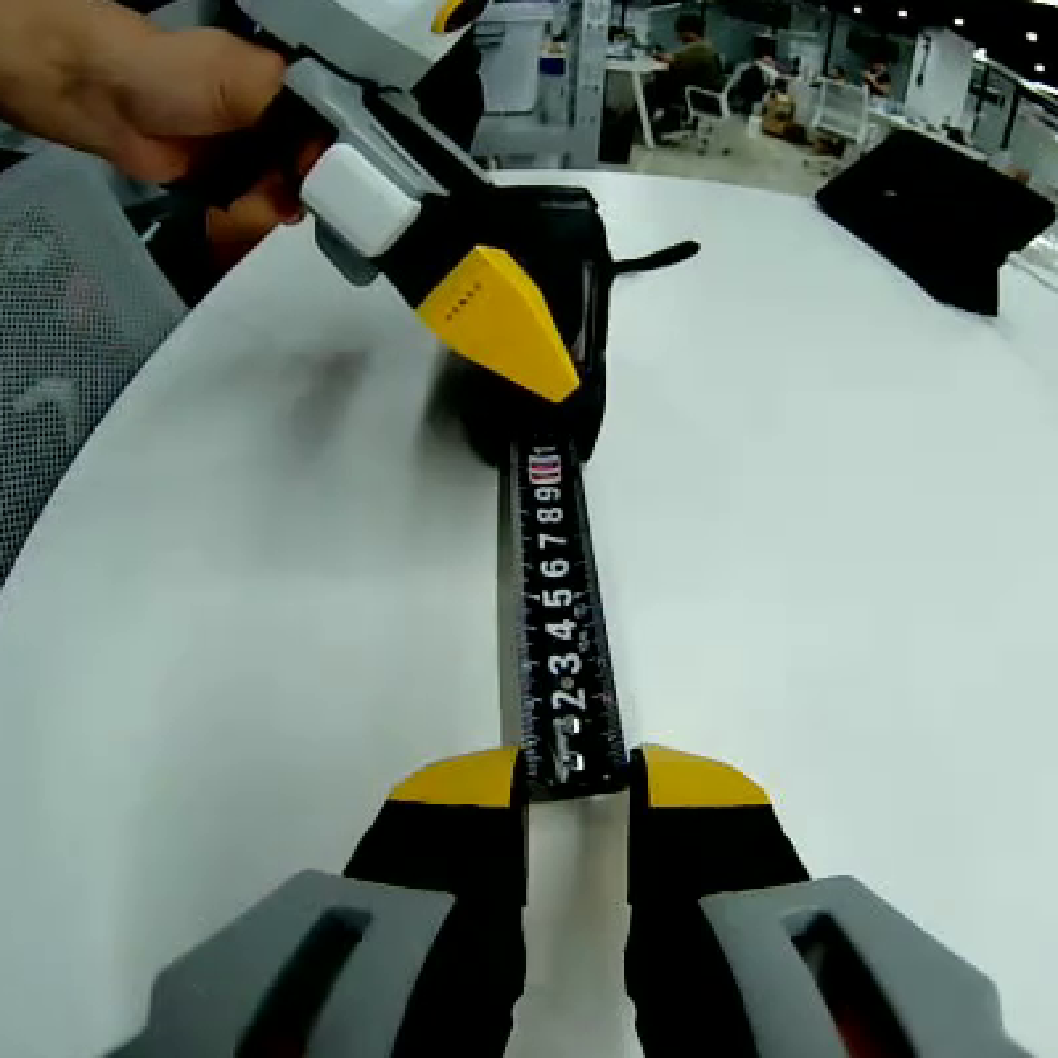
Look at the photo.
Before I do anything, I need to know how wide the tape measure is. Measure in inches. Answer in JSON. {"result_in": 0.9}
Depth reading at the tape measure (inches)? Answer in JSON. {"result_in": 4.5}
